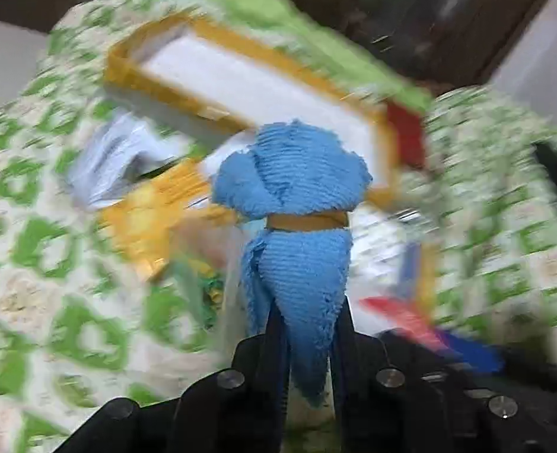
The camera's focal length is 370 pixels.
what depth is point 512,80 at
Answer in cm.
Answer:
Maybe 104.1 cm.
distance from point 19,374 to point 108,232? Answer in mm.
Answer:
Somewhere around 110 mm.
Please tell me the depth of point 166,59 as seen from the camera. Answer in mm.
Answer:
371 mm, roughly.
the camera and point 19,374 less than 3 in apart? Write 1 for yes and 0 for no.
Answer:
0
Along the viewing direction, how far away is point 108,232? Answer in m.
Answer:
About 0.219 m.
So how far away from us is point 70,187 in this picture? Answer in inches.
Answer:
Its depth is about 8.4 in.
